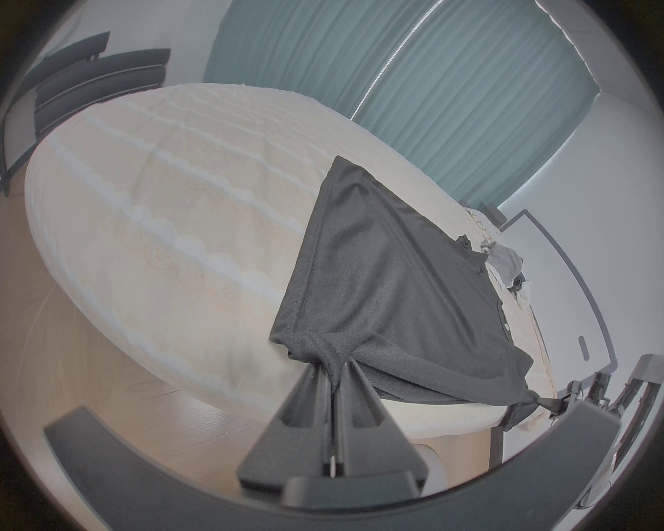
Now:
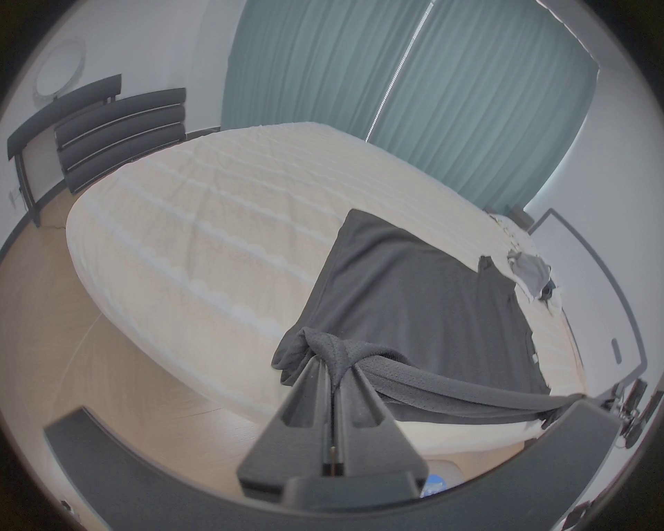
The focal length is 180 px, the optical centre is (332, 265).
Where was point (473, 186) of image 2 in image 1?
[451, 178]
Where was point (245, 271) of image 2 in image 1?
[201, 200]
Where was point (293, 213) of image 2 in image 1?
[268, 155]
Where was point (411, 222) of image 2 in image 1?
[393, 192]
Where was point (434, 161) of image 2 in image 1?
[416, 150]
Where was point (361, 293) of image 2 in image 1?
[342, 241]
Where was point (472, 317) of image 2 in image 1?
[455, 289]
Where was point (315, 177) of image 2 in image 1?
[296, 133]
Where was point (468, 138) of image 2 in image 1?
[453, 132]
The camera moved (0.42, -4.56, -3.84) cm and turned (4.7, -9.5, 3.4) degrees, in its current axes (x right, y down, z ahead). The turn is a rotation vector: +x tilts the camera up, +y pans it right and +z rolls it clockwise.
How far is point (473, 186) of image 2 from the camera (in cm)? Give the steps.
In image 1: (451, 178)
Lens distortion: too large to triangulate
Depth ≈ 132.0 cm
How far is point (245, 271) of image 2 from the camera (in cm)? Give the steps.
In image 1: (201, 200)
Lens distortion: too large to triangulate
Depth ≈ 19.0 cm
